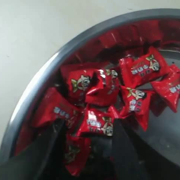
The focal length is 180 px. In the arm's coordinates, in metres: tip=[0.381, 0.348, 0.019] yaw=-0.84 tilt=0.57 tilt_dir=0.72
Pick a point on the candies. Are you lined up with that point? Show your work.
Candies: at (137, 70)
Where the gripper would land: (90, 130)
Error right in the image ≈ 0.038 m
Error up in the image ≈ 0.049 m
Image right, in the arm's axes = (cos(yaw), sin(yaw)) = (cos(-0.84), sin(-0.84)) = (0.667, -0.745)
Image up, in the arm's axes = (-sin(yaw), cos(yaw)) = (0.745, 0.667)
Move = error right · image right + error up · image up = 0.038 · (0.667, -0.745) + 0.049 · (0.745, 0.667) = (0.062, 0.004) m
Target = tip + move = (0.381, 0.348) + (0.062, 0.004) = (0.443, 0.352) m
Distance to move = √(0.062² + 0.004²) = 0.062 m
Lined up (within 0.02 m)? 0.062 ≥ 0.02, so no
